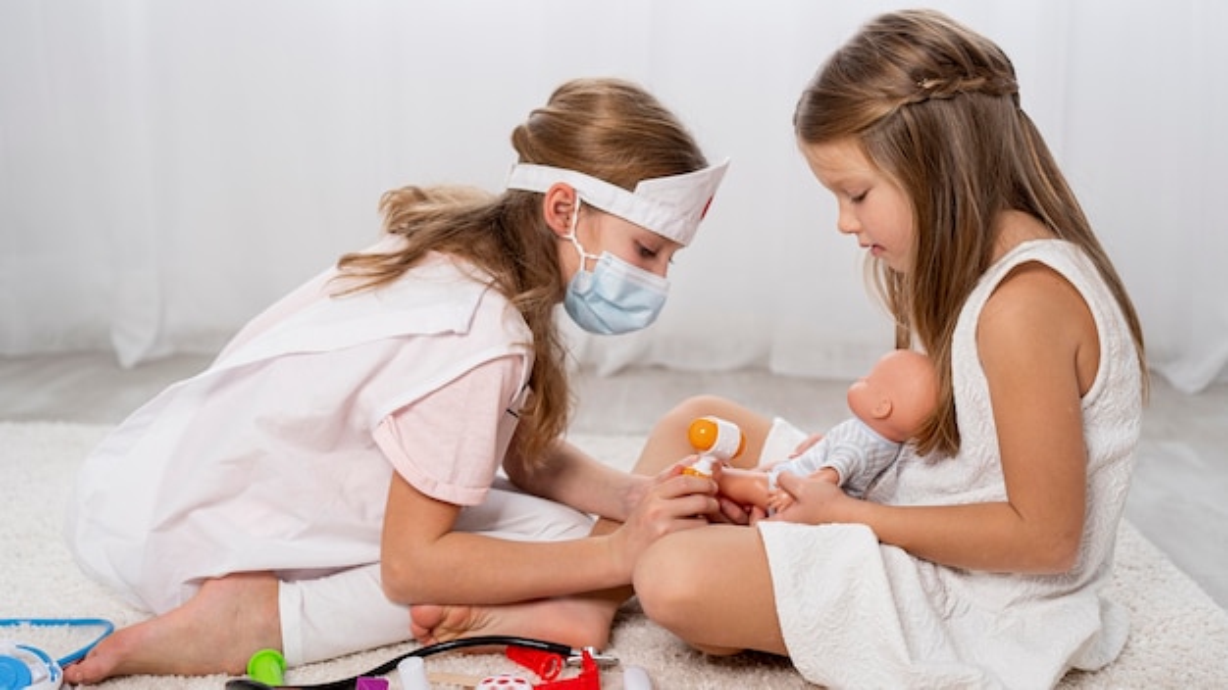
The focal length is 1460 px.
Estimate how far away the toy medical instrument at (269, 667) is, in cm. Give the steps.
Edges: (246, 667), (287, 667)
Actual span ~ 4.1 cm
Apparent span = 287 - 246 = 41 px
Distance from the camera = focal length * actual span / apparent span = 1460 * 4.1 / 41 = 146.0 cm
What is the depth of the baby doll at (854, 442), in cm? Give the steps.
Edges: (735, 503), (933, 364)
Actual span ~ 25.3 cm
Apparent span = sqrt((933 - 735)**2 + (503 - 364)**2) = 242 px
Distance from the camera = focal length * actual span / apparent span = 1460 * 25.3 / 242 = 152.6 cm
